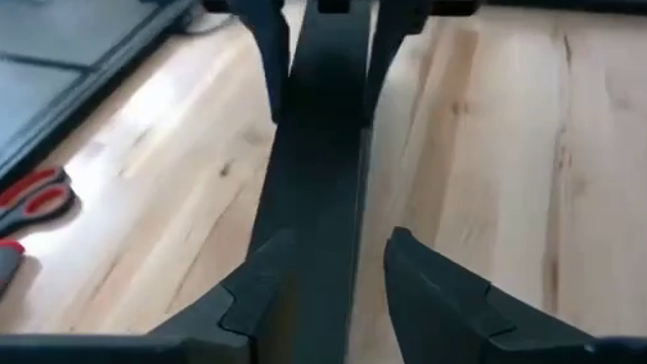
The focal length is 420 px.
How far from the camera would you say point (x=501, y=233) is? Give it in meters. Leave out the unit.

0.337

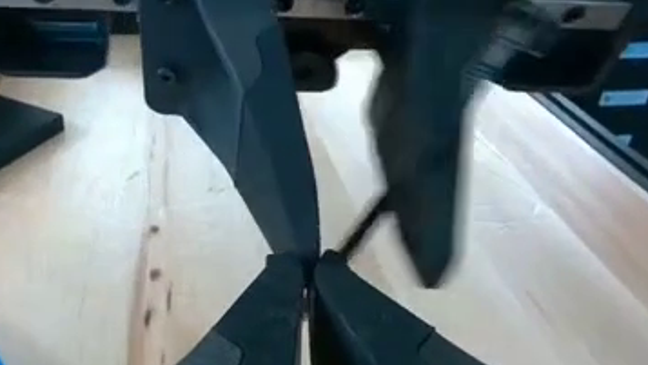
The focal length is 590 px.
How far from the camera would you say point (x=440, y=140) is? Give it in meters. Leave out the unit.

0.119

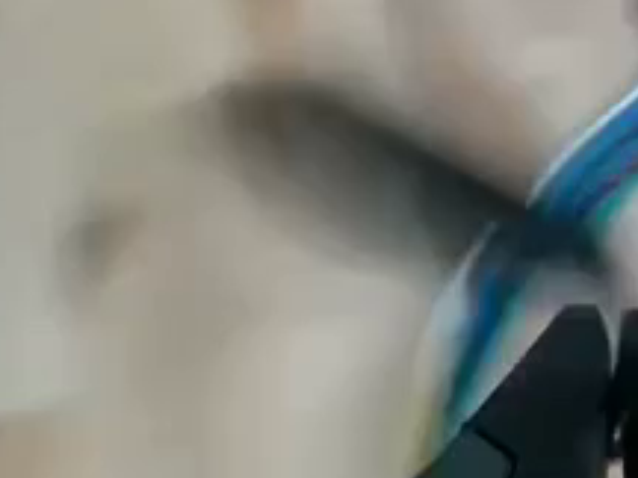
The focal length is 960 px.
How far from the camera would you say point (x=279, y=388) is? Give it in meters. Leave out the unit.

0.210

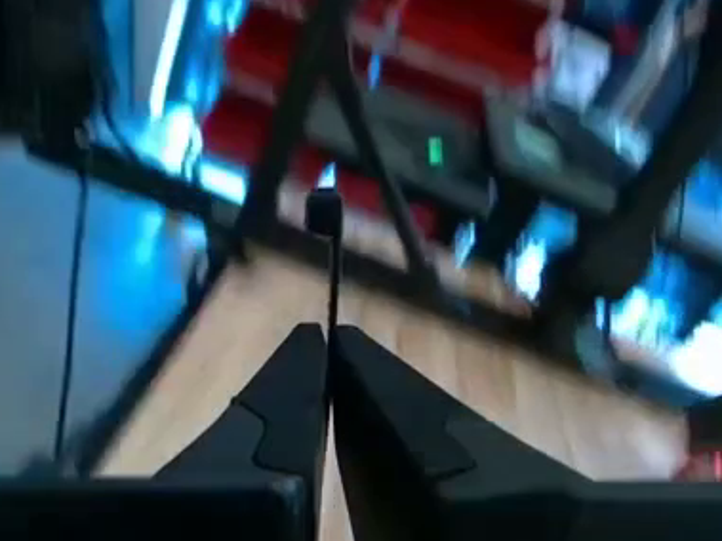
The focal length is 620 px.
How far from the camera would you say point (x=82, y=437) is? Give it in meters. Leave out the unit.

0.379

